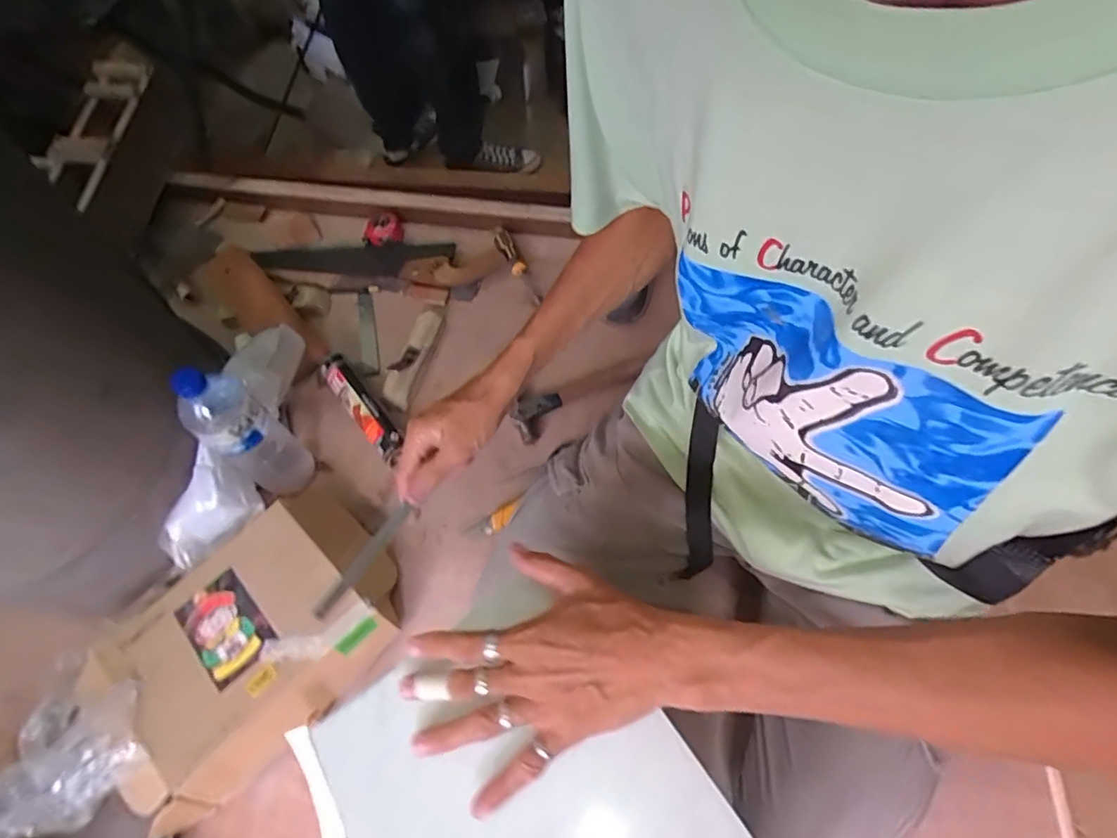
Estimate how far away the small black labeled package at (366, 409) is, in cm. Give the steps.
Endpoints: (326, 358), (398, 454)
Real size ≈ 18.9 cm
Size in pixels = √((398 − 326)² + (454 − 358)²) = 120 px
Focal length ≈ 550 px
Distance = focal length × real size ÷ size in pixels = 550 × 18.9 ÷ 120 = 86.6 cm
